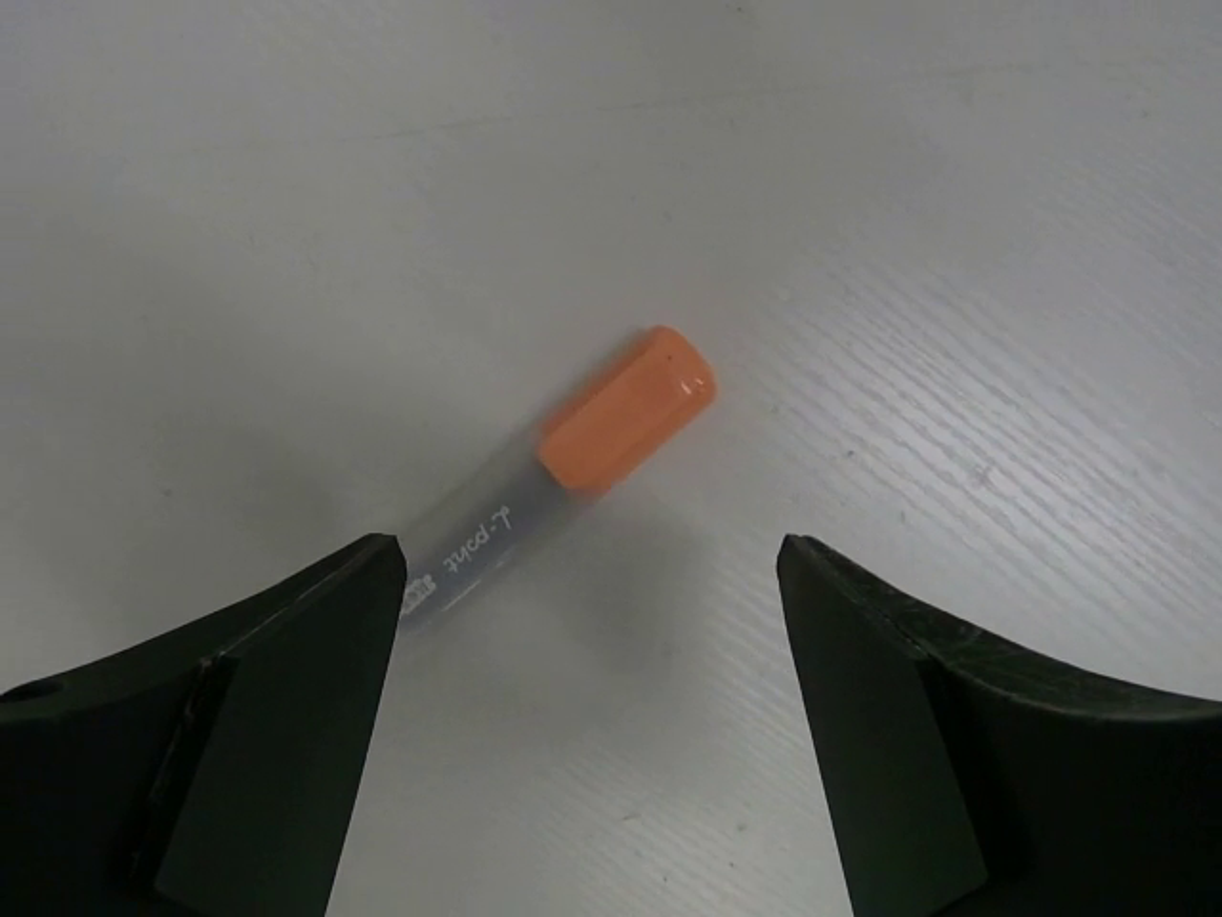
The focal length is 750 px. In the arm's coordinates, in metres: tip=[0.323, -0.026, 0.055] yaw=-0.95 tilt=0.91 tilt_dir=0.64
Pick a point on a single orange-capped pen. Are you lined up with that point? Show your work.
Single orange-capped pen: at (573, 459)
Going straight down, the gripper lands at: (597, 535)
Offset right in the picture ~ -0.005 m
Offset up in the picture ~ 0.018 m
Picture right, in the arm's axes = (cos(yaw), sin(yaw)) = (cos(-0.95), sin(-0.95)) = (0.582, -0.813)
Picture up, in the arm's axes = (-sin(yaw), cos(yaw)) = (0.813, 0.582)
Move = offset right * picture right + offset up * picture up = -0.005 * (0.582, -0.813) + 0.018 * (0.813, 0.582) = (0.012, 0.015) m
New position = tip + move = (0.323, -0.026) + (0.012, 0.015) = (0.335, -0.011) m
Distance to move = sqrt(0.012**2 + 0.015**2) = 0.019 m
Lined up (within 0.02 m)? 0.019 < 0.02, so yes
